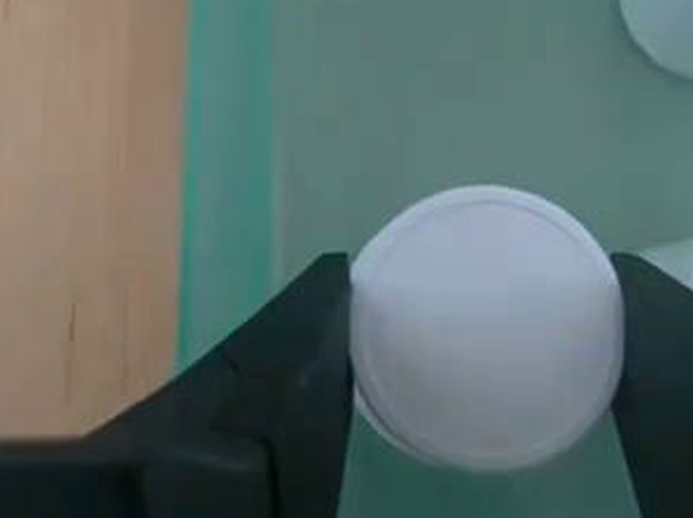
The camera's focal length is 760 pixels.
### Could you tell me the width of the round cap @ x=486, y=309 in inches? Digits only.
1.3

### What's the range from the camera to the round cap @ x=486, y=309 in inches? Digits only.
3.7

